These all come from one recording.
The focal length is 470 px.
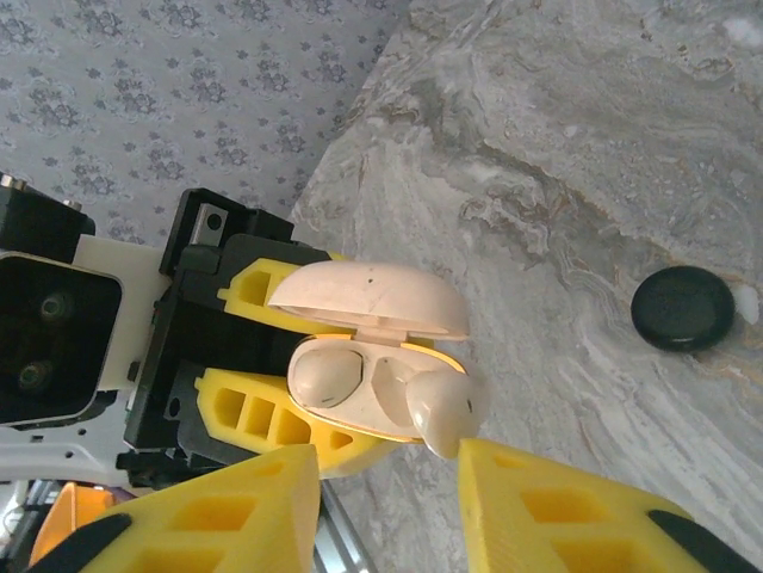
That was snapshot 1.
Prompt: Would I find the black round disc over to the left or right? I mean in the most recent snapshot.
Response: right

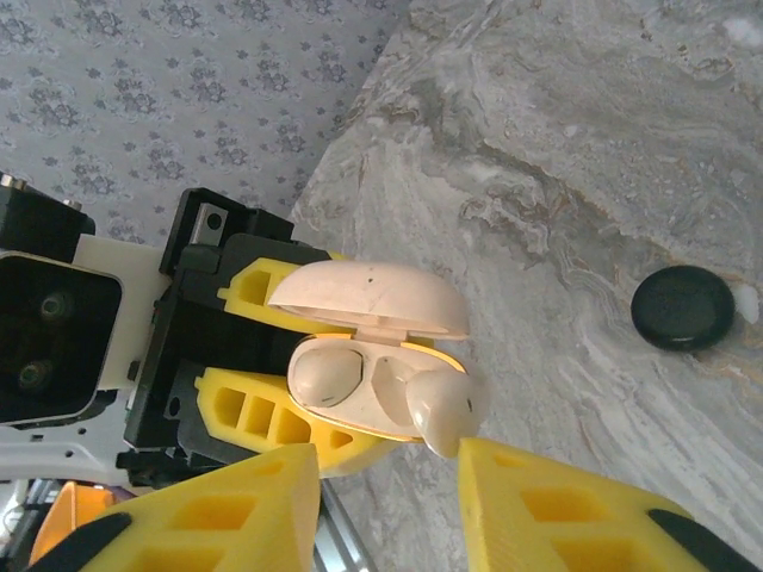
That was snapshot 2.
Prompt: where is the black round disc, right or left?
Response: right

